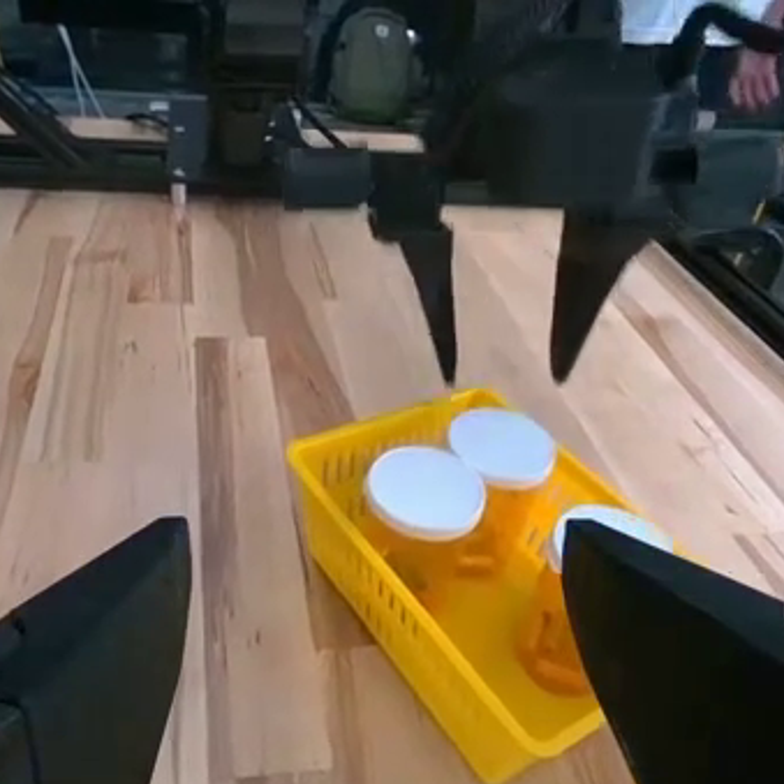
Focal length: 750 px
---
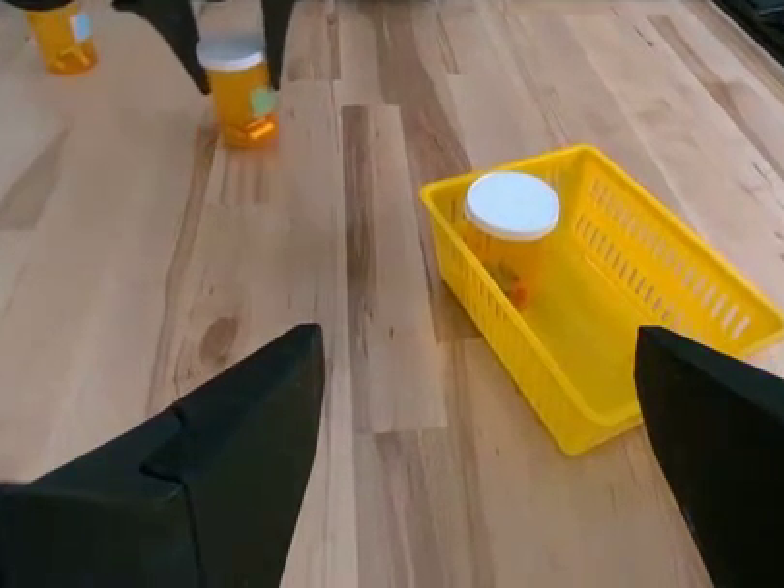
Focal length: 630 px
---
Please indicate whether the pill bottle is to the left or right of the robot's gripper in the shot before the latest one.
Right.

